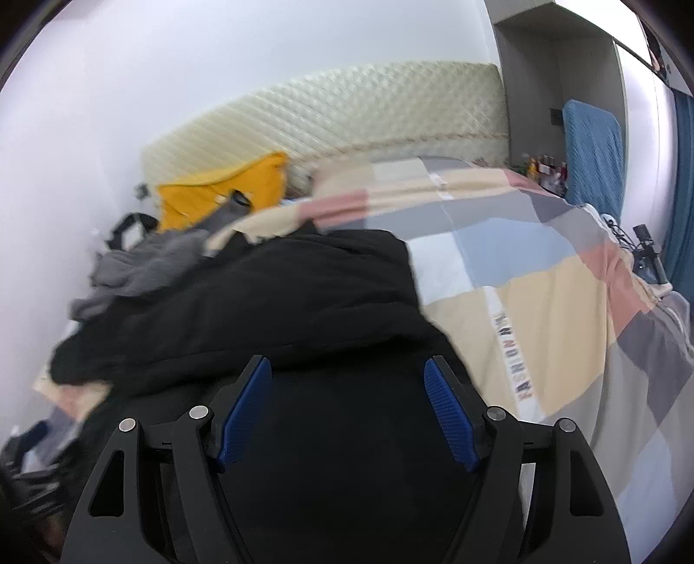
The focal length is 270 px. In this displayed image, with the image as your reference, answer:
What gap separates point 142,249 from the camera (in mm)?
703

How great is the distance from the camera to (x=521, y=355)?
264 millimetres

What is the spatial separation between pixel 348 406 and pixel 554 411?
0.717ft

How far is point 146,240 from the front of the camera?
2.478 feet

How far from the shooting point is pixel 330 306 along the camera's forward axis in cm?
25.5

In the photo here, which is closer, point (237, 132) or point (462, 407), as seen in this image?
point (462, 407)

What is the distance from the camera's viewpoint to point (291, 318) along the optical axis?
0.250 m

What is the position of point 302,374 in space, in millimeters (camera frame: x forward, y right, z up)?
(246, -40, -82)

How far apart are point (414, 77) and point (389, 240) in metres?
0.871

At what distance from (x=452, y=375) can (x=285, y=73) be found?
121.7 cm

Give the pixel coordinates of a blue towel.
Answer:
(594, 152)

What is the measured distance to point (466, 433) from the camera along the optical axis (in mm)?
66

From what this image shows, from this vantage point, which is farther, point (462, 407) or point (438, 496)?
point (438, 496)

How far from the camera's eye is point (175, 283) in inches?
18.26

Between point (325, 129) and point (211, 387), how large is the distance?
0.989 m

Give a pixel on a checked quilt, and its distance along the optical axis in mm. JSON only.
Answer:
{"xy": [542, 304], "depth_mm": 312}

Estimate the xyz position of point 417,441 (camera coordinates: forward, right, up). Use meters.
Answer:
(0.190, 0.061, -0.126)

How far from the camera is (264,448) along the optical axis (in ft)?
0.570

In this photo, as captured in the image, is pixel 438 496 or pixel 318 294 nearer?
pixel 438 496
